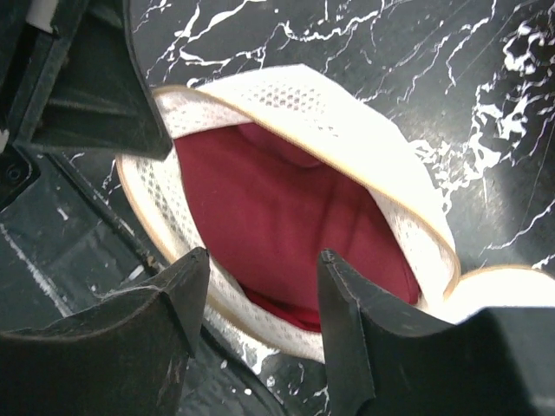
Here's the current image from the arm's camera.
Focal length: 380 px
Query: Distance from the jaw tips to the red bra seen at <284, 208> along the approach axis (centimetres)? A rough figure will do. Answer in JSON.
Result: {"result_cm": 7}
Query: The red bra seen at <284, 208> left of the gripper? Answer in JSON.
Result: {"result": false}
